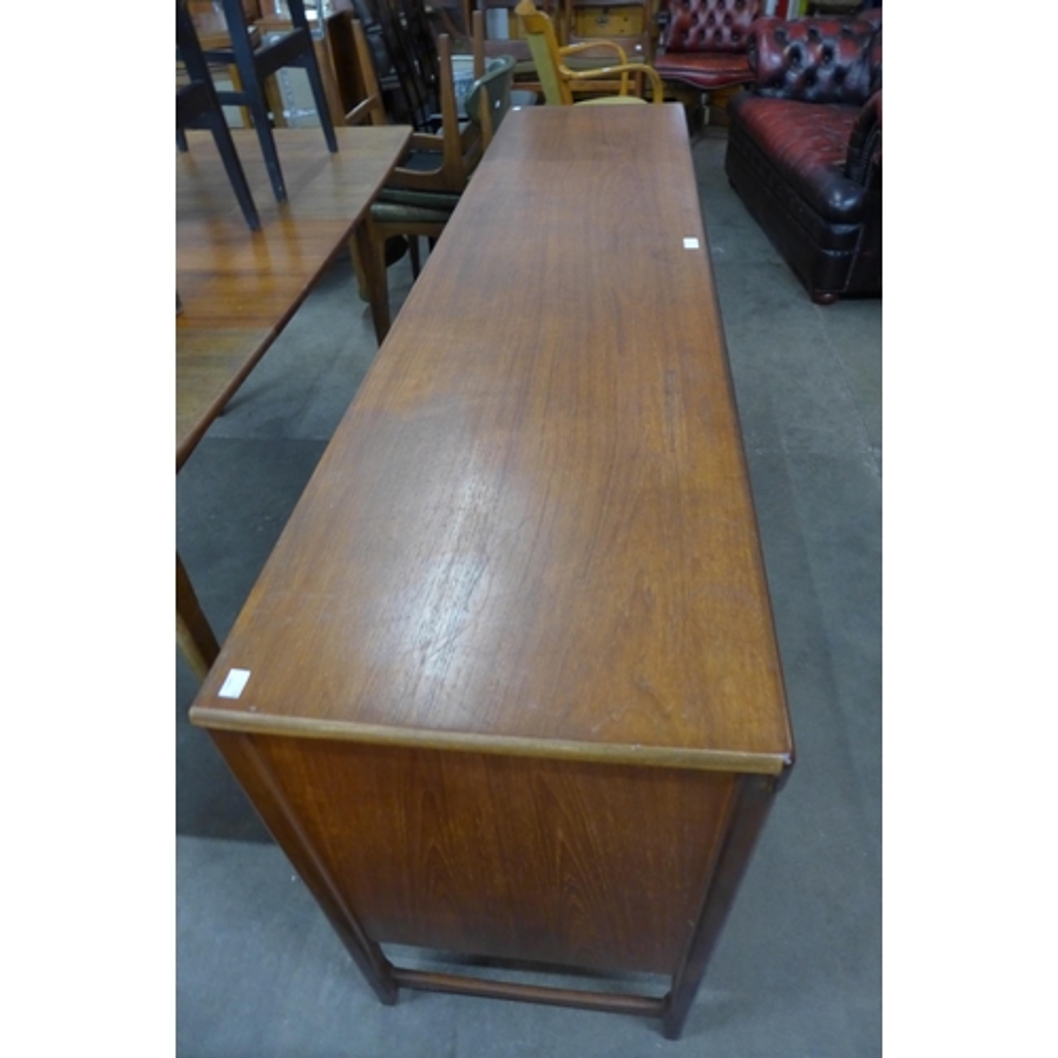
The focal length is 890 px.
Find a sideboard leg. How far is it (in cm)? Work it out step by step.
Location: (305, 858)
Opposite edges: (227, 733), (394, 1001)
Size in the image = √((394 - 227)² + (1001 - 733)²) = 316 px
Actual size ≈ 40.2 cm
Distance from the camera = focal length × actual size / size in the image = 890 × 40.2 / 316 = 113.2 cm
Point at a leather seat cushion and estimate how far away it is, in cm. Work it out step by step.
Location: (805, 151)
Opposite edges: (748, 92), (862, 219)
Size in the image = √((862 - 748)² + (219 - 92)²) = 171 px
Actual size ≈ 53.5 cm
Distance from the camera = focal length × actual size / size in the image = 890 × 53.5 / 171 = 278.5 cm
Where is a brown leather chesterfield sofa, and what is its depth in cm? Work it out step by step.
Location: (815, 149)
Opposite edges: (805, 20), (828, 303)
Size in the image = √((828 - 805)² + (303 - 20)²) = 284 px
Actual size ≈ 92.5 cm
Distance from the camera = focal length × actual size / size in the image = 890 × 92.5 / 284 = 289.9 cm
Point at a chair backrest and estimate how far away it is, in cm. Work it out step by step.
Location: (445, 144)
Opposite edges: (432, 189), (447, 34)
Size in the image = √((447 - 432)² + (189 - 34)²) = 156 px
Actual size ≈ 42.4 cm
Distance from the camera = focal length × actual size / size in the image = 890 × 42.4 / 156 = 241.9 cm
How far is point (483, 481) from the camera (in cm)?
121.0
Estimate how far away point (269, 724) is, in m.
1.018
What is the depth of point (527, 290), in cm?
152.8
